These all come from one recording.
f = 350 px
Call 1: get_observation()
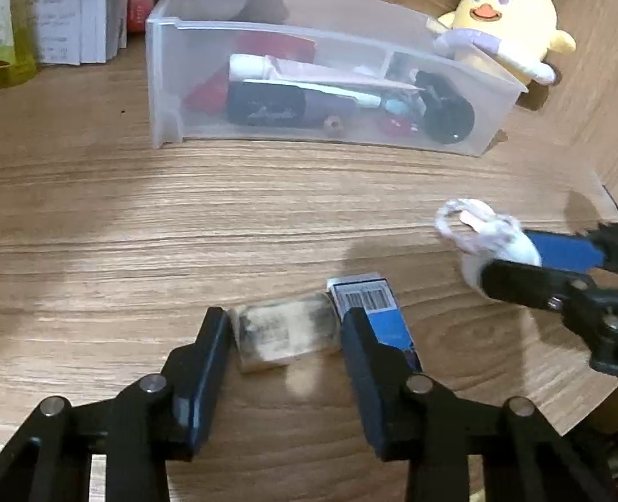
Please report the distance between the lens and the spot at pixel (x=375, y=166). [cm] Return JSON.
{"value_cm": 21.7}
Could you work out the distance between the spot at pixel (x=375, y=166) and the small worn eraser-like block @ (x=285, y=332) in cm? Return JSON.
{"value_cm": 13.5}
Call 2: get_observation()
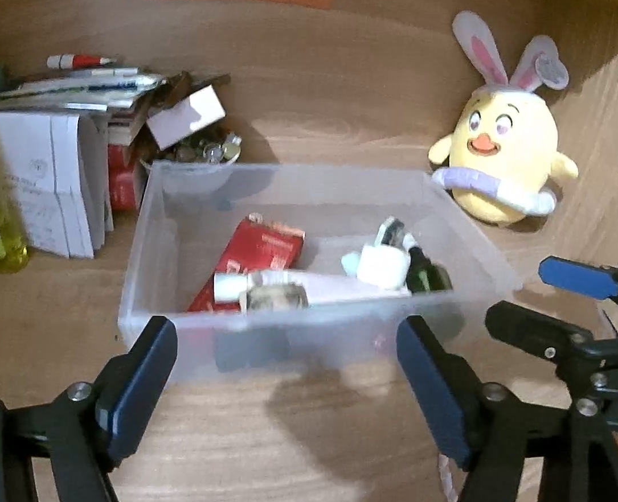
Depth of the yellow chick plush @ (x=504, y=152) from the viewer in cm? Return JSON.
{"value_cm": 35.1}
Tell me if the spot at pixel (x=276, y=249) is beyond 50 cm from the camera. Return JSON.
{"value": false}
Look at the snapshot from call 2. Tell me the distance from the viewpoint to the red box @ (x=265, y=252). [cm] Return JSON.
{"value_cm": 27.7}
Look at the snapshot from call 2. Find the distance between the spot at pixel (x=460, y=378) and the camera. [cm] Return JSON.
{"value_cm": 8.0}
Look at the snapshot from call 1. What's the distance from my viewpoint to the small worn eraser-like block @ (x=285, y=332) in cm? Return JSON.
{"value_cm": 12.3}
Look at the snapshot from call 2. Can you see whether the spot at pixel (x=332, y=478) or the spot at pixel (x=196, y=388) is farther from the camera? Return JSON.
{"value": "spot at pixel (x=196, y=388)"}
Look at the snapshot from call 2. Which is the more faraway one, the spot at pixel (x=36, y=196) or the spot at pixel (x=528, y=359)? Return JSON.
{"value": "spot at pixel (x=528, y=359)"}
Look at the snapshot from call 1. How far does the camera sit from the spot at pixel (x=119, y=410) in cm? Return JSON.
{"value_cm": 6.5}
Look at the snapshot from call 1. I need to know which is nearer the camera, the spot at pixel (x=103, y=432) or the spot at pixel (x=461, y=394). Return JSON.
{"value": "spot at pixel (x=103, y=432)"}
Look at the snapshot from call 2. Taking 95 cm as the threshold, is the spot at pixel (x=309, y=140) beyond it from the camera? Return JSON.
{"value": false}
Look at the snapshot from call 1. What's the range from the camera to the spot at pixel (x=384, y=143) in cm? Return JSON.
{"value_cm": 23.1}
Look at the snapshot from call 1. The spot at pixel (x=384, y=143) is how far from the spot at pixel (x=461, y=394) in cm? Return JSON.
{"value_cm": 17.0}
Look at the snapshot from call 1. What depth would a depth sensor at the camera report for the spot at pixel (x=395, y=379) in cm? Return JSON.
{"value_cm": 8.4}
